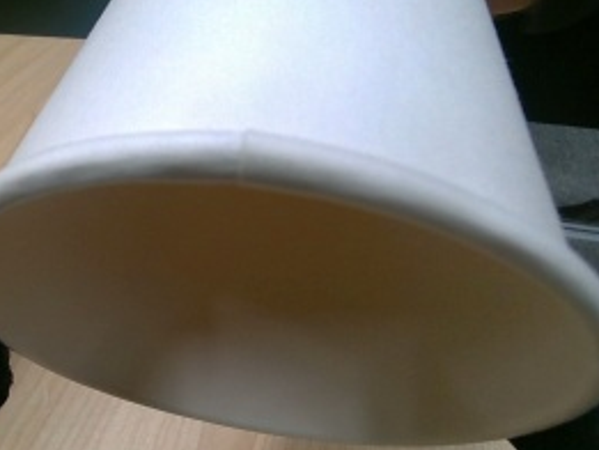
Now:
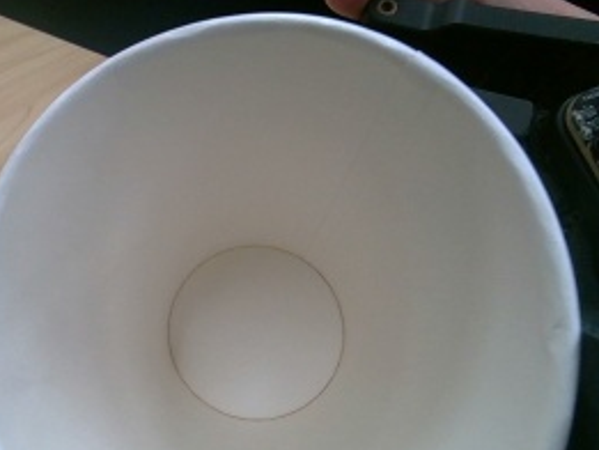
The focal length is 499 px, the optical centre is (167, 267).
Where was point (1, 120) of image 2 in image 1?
[6, 133]
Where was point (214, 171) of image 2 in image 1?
hidden
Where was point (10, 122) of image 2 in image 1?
[16, 132]
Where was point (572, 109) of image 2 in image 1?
out of view
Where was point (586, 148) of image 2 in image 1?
out of view
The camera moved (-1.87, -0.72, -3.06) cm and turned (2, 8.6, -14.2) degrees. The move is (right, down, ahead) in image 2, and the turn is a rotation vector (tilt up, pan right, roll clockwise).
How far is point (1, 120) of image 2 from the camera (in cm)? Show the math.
Match in image 1: (6, 133)
Lens distortion: small
Corrected for the turn = (6, 133) rotated by (-2, -8.6, 14.2) degrees = (-40, 98)
Parallax in x = -40 - 1 = -41 px
Pixels from centre = -40 - 167 = -207 px
Depth = (focal length * move right - pixels from centre * move ahead) / parallax = (499 * (-1.87) - (-207) * (-3.06)) / (-41) = (-933.13 - 633.42) / (-41) = -1566.55 / (-41) = 38.2 cm
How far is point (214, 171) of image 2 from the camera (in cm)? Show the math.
Match in image 1: hidden, so can't triangulate
Depth by eye: about 9.8 cm
